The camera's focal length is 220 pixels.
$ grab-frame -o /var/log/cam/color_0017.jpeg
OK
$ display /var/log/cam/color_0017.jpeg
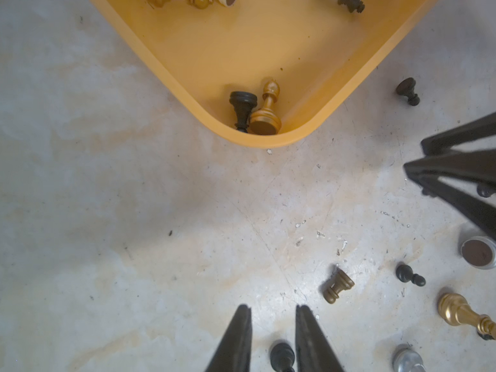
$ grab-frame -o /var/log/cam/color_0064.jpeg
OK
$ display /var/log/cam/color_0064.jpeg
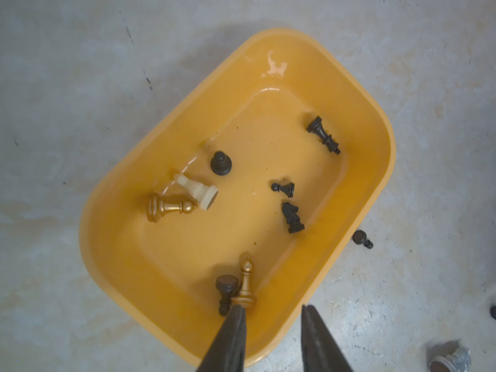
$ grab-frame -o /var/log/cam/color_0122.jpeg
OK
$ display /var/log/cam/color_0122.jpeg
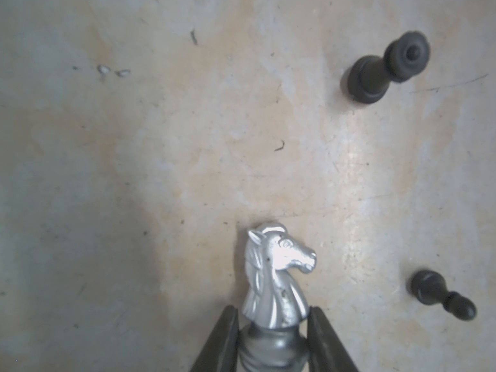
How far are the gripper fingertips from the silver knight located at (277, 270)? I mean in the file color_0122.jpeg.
About 25 millimetres.
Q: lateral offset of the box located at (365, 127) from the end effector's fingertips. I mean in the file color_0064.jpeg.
Right by 98 millimetres.
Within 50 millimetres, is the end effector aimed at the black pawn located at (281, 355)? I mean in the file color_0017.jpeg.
Nope.
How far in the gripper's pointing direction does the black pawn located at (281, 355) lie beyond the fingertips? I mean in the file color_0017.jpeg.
About 37 millimetres.
